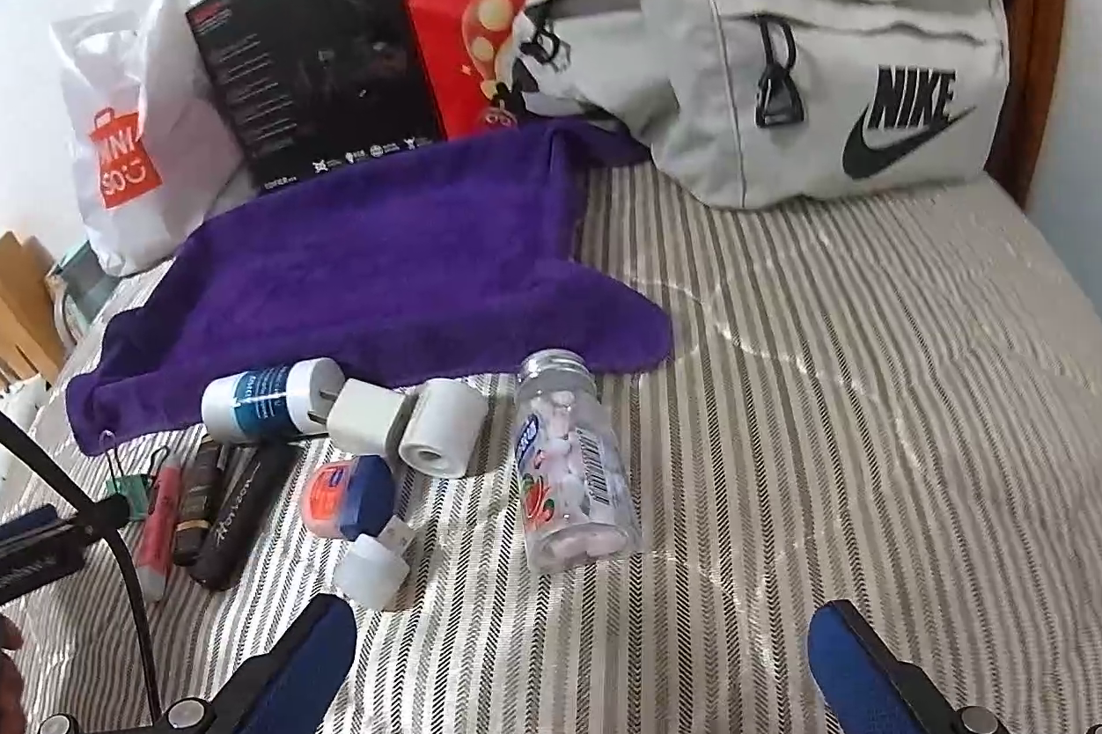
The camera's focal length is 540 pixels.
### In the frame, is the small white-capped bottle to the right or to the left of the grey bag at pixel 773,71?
left

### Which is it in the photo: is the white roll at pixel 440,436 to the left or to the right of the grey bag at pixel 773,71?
left

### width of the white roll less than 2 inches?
yes

